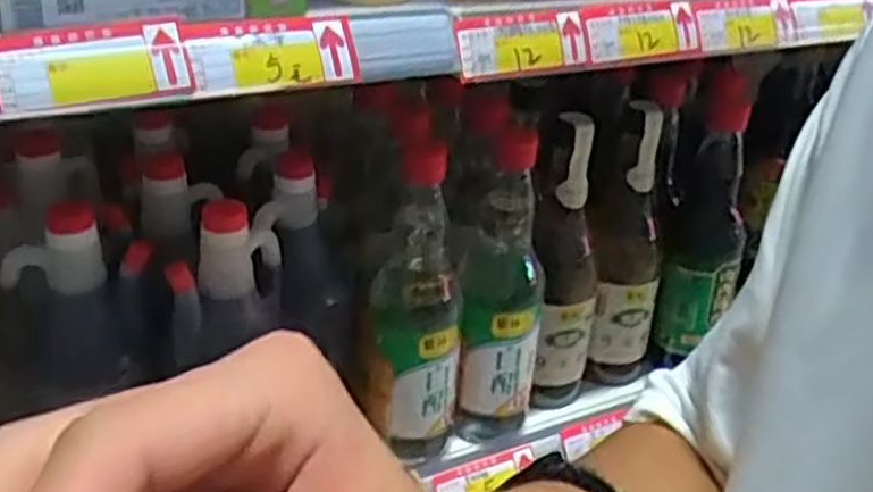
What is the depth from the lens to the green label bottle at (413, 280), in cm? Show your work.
Edges: (415, 142), (415, 462)
Actual size parallel to the image plane ≈ 22.6 cm
Size in pixels = 462 − 142 = 320 px
Focal length ≈ 890 px
Depth = focal length × actual size ÷ size in pixels = 890 × 22.6 ÷ 320 = 62.9 cm
